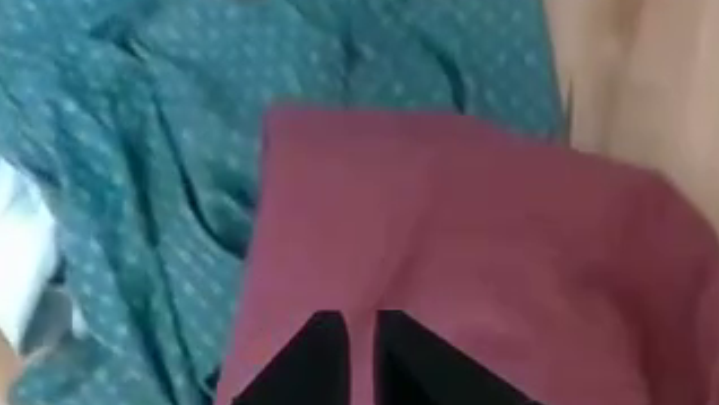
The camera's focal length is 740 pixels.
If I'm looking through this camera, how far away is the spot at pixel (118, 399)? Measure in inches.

10.5

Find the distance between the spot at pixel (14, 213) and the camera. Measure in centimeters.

26.7

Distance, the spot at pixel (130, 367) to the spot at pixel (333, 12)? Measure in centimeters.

14.8

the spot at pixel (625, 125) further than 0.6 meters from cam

no

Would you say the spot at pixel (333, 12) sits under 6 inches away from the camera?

no

